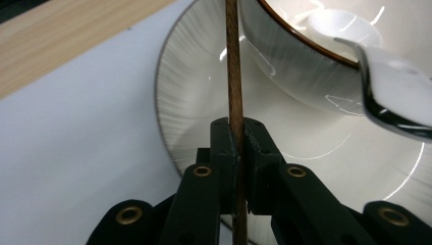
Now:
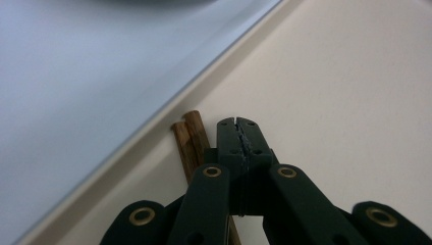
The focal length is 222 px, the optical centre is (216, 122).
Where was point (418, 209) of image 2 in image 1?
out of view
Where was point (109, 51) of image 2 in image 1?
out of view
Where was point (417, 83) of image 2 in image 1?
out of view
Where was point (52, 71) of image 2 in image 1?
out of view
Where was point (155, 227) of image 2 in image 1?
on the gripper
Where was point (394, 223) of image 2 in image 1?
on the gripper
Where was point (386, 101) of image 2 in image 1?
out of view
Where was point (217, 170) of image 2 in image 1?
on the gripper
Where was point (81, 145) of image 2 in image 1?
out of view
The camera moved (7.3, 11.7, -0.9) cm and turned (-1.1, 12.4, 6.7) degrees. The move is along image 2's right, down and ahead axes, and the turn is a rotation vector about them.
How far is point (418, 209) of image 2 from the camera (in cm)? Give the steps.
In image 1: out of view, so can't triangulate
Depth by eye ≈ 12.3 cm
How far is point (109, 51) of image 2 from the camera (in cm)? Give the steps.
In image 1: out of view, so can't triangulate
Depth by eye ≈ 13.0 cm
